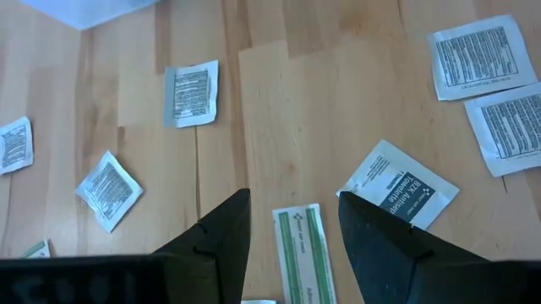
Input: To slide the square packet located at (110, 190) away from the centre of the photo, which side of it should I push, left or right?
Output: Right
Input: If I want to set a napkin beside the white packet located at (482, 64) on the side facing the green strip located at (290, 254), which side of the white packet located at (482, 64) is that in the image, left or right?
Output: Left
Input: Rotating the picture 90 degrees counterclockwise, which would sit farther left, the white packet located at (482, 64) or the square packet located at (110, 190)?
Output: The white packet
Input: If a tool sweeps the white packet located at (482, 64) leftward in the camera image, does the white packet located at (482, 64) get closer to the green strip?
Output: Yes
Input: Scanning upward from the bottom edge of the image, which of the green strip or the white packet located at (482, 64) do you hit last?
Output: The white packet
